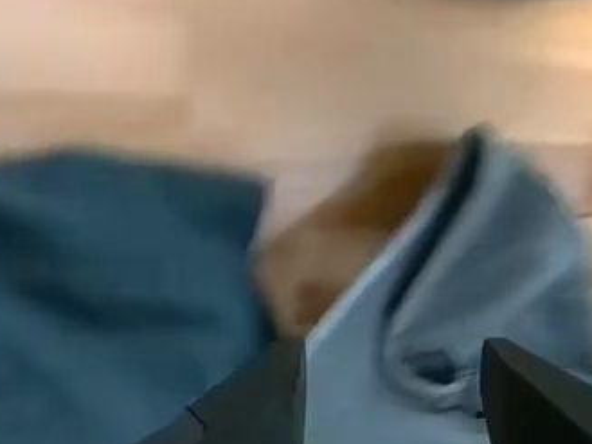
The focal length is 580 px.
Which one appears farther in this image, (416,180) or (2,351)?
(416,180)

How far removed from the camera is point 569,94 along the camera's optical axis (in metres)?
0.320

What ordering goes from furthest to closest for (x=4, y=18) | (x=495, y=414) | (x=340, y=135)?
(x=340, y=135)
(x=4, y=18)
(x=495, y=414)

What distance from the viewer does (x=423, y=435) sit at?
28.3 cm

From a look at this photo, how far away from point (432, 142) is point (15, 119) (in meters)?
0.184

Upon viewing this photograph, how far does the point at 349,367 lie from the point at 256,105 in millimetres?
126

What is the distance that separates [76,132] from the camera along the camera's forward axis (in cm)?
23.5

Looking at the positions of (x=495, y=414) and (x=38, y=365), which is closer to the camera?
(x=495, y=414)

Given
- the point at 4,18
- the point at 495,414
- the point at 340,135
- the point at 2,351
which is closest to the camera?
the point at 495,414

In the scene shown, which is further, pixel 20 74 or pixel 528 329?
pixel 528 329

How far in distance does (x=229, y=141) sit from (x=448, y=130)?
0.114 m

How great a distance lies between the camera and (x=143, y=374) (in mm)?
210

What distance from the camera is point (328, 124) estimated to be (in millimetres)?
273

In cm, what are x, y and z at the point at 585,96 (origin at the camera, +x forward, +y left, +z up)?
(32.5, -16.6, 7.2)

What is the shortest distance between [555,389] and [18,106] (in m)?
0.214

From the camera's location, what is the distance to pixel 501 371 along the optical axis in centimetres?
9.0

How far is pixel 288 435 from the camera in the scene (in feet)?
0.272

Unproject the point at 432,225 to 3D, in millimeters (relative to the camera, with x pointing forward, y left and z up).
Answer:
(269, -64, -2)

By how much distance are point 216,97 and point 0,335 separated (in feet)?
0.406

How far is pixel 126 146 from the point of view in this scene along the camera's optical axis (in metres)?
0.243

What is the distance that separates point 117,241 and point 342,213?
11.5cm

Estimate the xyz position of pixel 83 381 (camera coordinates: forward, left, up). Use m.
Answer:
(0.201, 0.071, -0.055)

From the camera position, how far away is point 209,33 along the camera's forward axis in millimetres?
249
